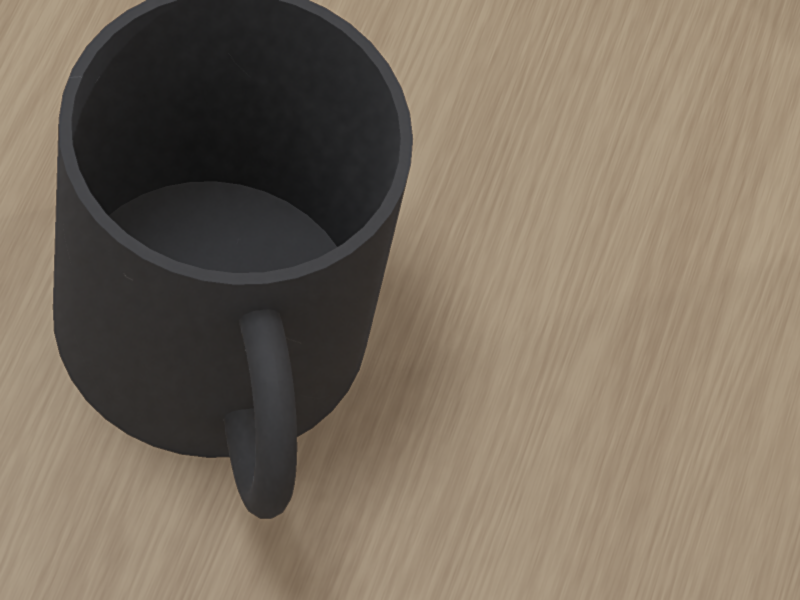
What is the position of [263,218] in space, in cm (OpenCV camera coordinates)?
(-3.7, -2.2, 74.8)

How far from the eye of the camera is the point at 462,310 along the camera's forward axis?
747 millimetres

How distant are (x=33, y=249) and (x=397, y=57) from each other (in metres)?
0.120

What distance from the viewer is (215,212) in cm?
74.7

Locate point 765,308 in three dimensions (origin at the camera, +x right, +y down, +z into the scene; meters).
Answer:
(0.100, 0.002, 0.759)

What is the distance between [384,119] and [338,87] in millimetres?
21

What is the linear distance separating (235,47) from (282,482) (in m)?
0.116

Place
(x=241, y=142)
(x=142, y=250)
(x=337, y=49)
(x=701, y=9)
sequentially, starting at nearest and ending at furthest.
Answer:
1. (x=142, y=250)
2. (x=337, y=49)
3. (x=241, y=142)
4. (x=701, y=9)

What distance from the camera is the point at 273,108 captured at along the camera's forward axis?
716 mm

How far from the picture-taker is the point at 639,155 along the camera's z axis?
0.778 metres

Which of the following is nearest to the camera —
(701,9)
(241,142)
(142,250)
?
(142,250)

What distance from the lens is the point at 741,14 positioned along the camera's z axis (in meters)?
0.806

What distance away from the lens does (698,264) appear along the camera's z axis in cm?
76.3

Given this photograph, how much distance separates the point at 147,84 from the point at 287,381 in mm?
101

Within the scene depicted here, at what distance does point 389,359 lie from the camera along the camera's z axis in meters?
0.737

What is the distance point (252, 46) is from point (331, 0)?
10.0 centimetres

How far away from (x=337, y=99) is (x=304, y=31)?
0.023 meters

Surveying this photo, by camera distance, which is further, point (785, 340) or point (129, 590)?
point (785, 340)

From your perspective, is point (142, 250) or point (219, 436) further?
point (219, 436)

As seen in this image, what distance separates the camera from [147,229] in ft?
2.435

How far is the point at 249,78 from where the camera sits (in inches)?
27.83

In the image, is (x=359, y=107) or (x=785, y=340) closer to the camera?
(x=359, y=107)

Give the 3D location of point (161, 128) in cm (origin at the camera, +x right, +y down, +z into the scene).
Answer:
(-6.2, -4.5, 72.1)
